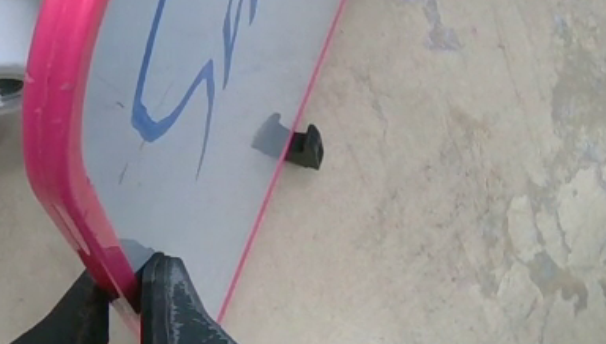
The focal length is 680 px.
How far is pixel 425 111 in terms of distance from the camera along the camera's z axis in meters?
0.467

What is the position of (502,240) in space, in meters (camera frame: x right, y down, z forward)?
(0.124, 0.044, 0.465)

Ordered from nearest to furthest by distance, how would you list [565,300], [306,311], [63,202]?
[63,202]
[306,311]
[565,300]

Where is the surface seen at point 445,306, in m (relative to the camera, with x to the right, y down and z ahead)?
(0.082, 0.081, 0.430)

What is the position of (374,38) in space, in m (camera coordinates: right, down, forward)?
(0.045, -0.089, 0.467)

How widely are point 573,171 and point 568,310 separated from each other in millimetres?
99

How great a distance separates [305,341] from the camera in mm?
381

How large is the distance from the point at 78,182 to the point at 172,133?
0.047 meters

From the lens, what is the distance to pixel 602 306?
1.593ft

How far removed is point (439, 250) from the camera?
43.9cm

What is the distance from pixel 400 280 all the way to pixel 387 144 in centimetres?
8.5

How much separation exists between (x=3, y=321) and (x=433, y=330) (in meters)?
0.246

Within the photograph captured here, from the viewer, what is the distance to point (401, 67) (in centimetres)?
46.9

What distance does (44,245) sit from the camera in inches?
12.93

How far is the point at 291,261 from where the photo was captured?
391 mm

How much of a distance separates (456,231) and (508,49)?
15.1cm

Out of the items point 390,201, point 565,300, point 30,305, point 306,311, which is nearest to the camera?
point 30,305

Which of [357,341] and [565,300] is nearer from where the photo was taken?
[357,341]

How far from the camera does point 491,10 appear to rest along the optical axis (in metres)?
0.523

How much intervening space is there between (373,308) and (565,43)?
0.272 m

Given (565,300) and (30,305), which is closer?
(30,305)

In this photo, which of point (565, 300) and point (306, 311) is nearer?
point (306, 311)

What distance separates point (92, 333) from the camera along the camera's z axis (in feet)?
0.331
